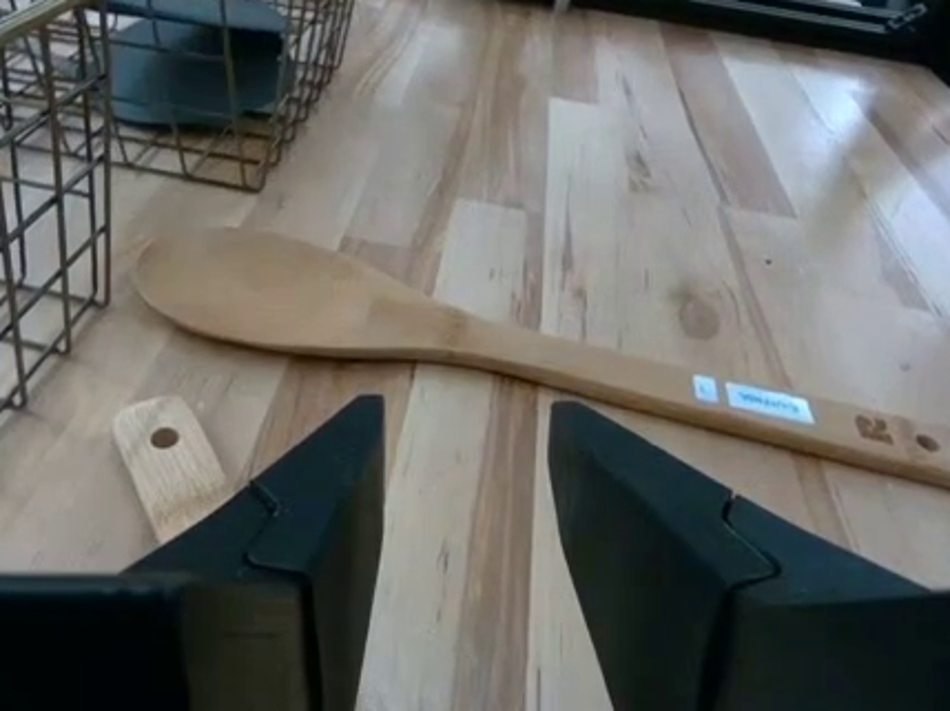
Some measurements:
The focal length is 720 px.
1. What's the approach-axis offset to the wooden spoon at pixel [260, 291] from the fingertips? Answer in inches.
6.9 in.
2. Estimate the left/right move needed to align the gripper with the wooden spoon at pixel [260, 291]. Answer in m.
Left 0.068 m.
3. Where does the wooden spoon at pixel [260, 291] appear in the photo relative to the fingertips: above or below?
Above.
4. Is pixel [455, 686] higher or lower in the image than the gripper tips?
Lower.
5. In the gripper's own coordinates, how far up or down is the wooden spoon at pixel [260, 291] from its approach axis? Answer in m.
Down 0.030 m.
